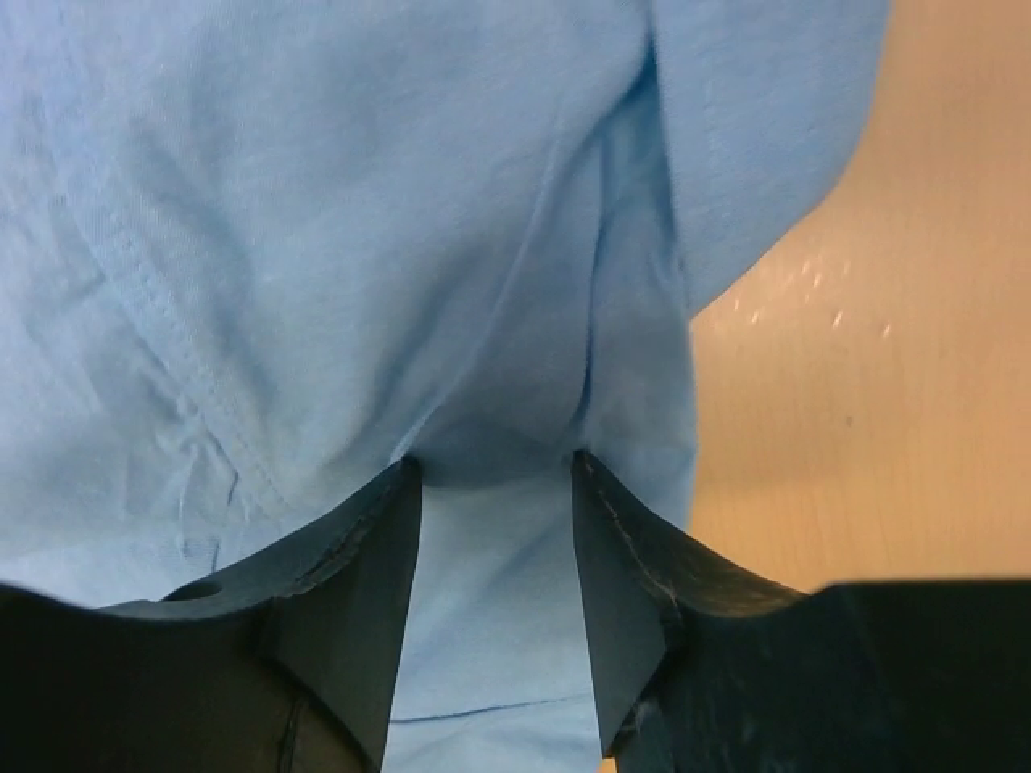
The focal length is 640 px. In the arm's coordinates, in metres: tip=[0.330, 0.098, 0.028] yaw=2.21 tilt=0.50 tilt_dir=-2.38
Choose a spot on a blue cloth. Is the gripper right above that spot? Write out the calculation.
Blue cloth: pixel (319, 240)
Going straight down, the gripper lands at: (496, 473)
Error right in the picture ≈ -0.031 m
Error up in the picture ≈ 0.055 m
Picture right, in the arm's axes = (cos(yaw), sin(yaw)) = (cos(2.21), sin(2.21)) = (-0.597, 0.803)
Picture up, in the arm's axes = (-sin(yaw), cos(yaw)) = (-0.803, -0.597)
Move = error right * picture right + error up * picture up = -0.031 * (-0.597, 0.803) + 0.055 * (-0.803, -0.597) = (-0.026, -0.058) m
Goal = tip + move = (0.330, 0.098) + (-0.026, -0.058) = (0.304, 0.040) m
Distance to move = sqrt((-0.026)^2 + (-0.058)^2) = 0.064 m
Lined up (within 0.02 m)? 0.064 >= 0.02, so no
